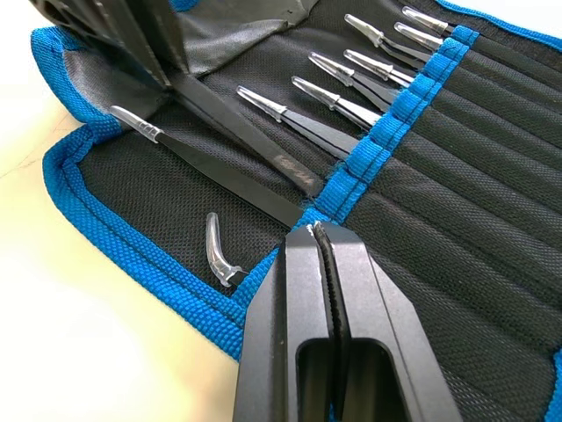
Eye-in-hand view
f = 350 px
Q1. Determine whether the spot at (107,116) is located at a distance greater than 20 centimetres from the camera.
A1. No.

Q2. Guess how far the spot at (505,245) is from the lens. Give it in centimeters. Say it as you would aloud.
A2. Eleven centimetres.

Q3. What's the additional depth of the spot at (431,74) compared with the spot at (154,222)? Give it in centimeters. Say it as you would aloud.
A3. Five centimetres.

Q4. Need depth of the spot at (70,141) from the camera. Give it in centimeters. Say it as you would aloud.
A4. Twelve centimetres.

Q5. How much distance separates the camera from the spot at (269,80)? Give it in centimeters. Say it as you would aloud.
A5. Sixteen centimetres.

